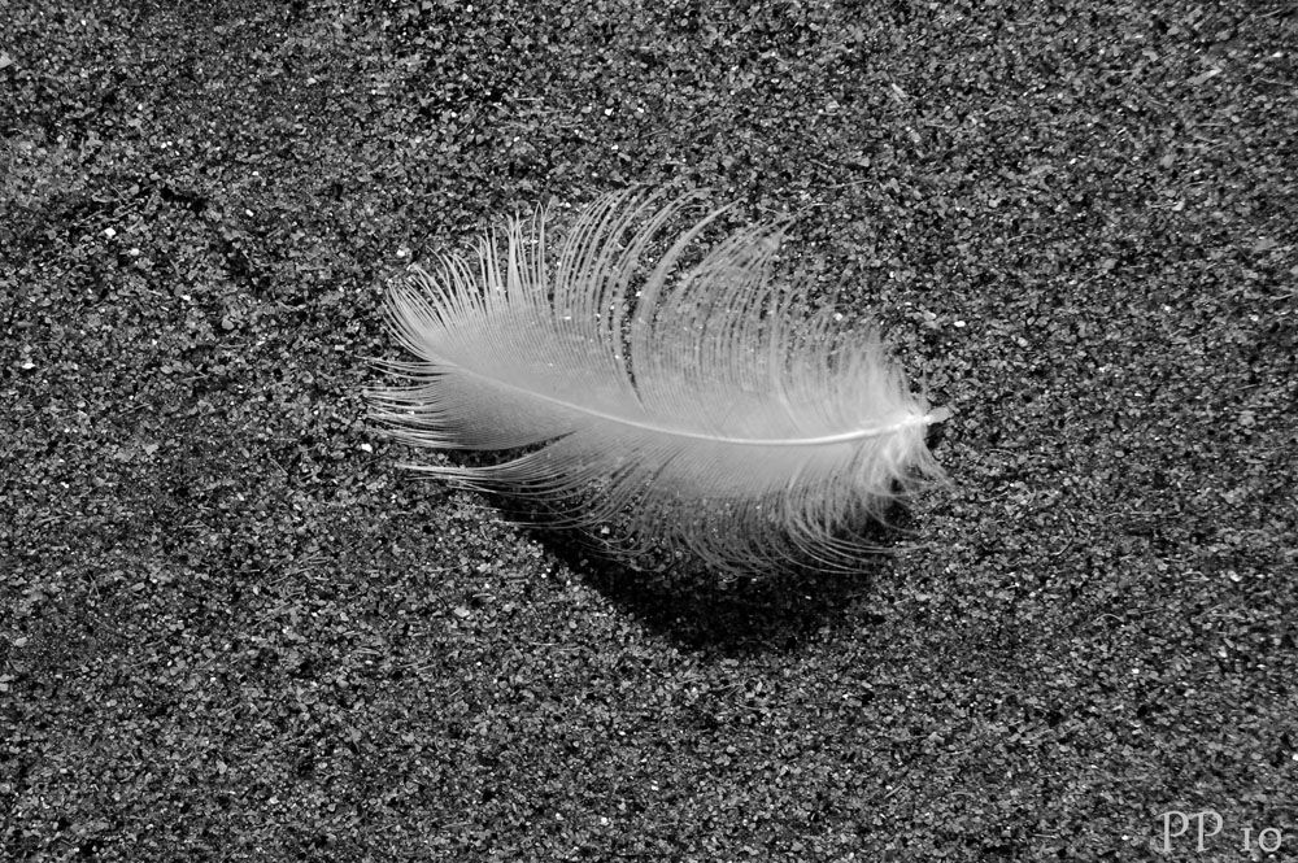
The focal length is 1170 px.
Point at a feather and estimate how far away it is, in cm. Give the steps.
Pixel: (654, 387)
Edge pixels: (390, 309), (939, 476)
Size in pixels = sqrt((939 - 390)^2 + (476 - 309)^2) = 574 px
True size: about 5.8 cm
Depth = focal length * true size / size in pixels = 1170 * 5.8 / 574 = 11.8 cm
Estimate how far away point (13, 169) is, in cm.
12.1
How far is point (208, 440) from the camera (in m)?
0.12
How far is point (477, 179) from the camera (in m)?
0.12
